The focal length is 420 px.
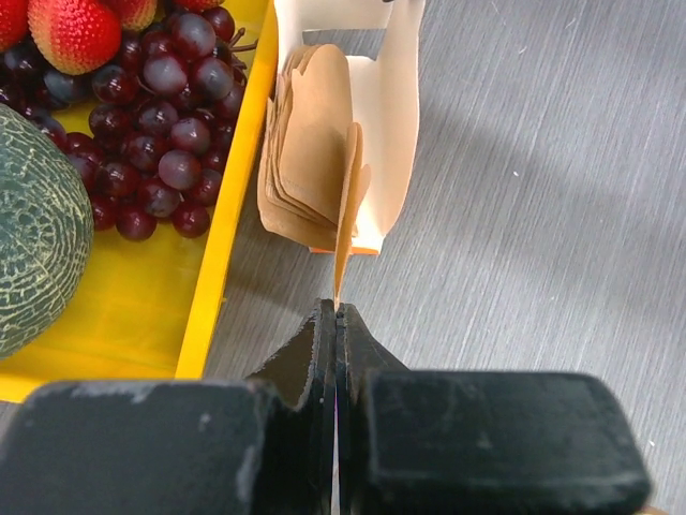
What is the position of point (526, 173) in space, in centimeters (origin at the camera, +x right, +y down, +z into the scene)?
(13.2, -6.2, 30.2)

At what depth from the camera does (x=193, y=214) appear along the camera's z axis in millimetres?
232

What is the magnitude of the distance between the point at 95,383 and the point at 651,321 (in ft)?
1.19

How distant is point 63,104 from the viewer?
23.8 cm

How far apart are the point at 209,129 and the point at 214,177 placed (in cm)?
3.3

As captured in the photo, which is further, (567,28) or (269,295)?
(567,28)

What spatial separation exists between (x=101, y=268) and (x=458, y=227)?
23.0 centimetres

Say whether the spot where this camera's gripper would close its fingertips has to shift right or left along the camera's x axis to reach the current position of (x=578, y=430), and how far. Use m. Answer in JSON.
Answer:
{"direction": "right", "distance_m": 0.021}

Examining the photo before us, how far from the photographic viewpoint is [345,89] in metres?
0.25

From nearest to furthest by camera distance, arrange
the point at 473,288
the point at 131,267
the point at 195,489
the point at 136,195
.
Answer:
the point at 195,489 → the point at 136,195 → the point at 131,267 → the point at 473,288

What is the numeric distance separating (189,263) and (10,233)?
119mm

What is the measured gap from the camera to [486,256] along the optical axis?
291mm

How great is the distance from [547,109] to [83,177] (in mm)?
308

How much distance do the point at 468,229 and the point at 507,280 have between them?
0.146ft

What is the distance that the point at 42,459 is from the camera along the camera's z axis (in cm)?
3.0

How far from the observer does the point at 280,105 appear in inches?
7.01

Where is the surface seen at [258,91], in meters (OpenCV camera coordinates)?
(-0.044, -0.087, 0.217)

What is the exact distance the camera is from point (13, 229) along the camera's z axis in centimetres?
14.4

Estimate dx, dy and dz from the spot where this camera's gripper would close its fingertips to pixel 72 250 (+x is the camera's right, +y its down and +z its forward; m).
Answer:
(-0.108, -0.022, 0.021)

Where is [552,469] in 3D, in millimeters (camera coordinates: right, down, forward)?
(15, 15, 30)

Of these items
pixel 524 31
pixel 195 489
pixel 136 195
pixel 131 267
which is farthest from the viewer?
pixel 524 31

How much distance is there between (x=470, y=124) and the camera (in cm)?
30.0

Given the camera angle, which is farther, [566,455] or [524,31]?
[524,31]

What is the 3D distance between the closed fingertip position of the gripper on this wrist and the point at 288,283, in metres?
0.12

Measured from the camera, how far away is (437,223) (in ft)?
0.95

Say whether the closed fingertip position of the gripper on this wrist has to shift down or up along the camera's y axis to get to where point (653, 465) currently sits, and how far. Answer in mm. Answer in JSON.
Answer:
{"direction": "down", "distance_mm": 125}

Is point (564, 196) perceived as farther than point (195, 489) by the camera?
Yes
